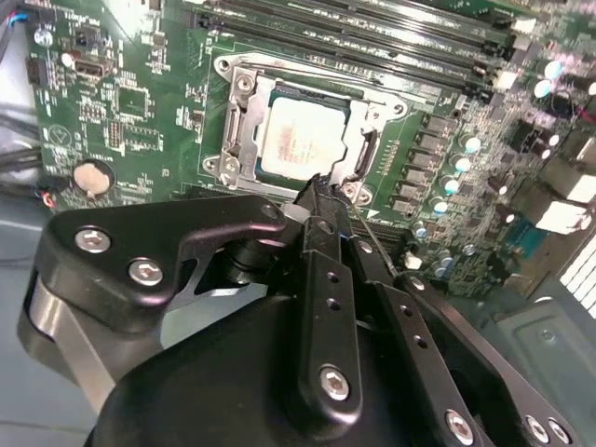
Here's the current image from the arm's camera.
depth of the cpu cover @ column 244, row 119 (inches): 8
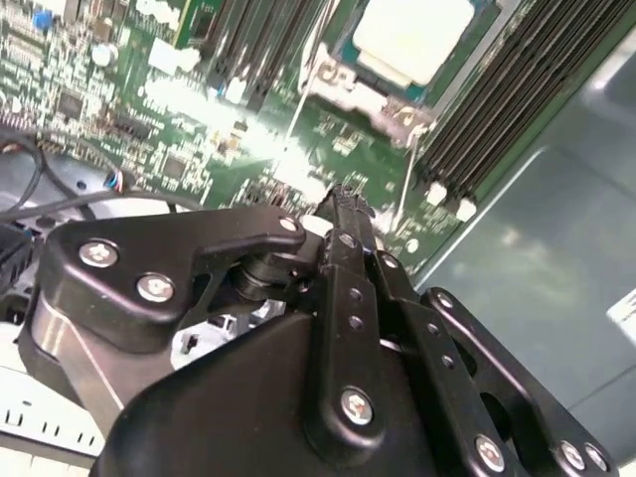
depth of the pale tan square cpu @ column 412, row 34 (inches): 7
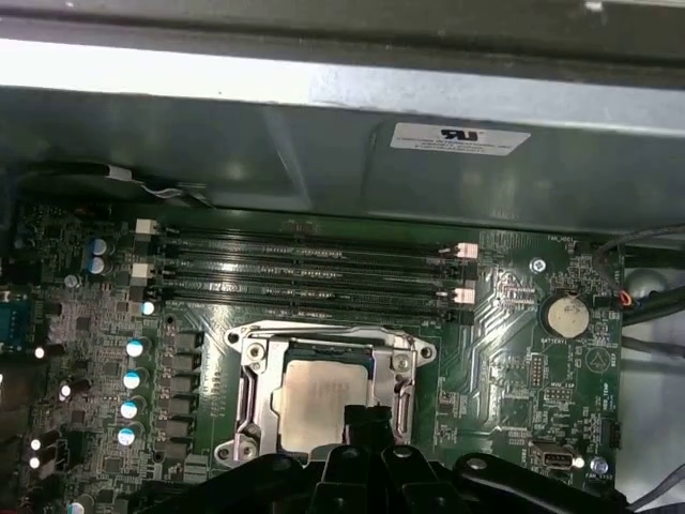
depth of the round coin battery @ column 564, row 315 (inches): 8
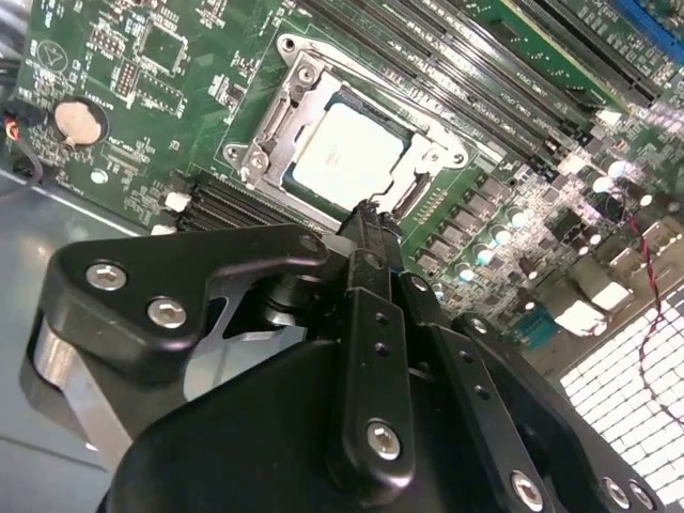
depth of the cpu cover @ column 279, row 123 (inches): 8
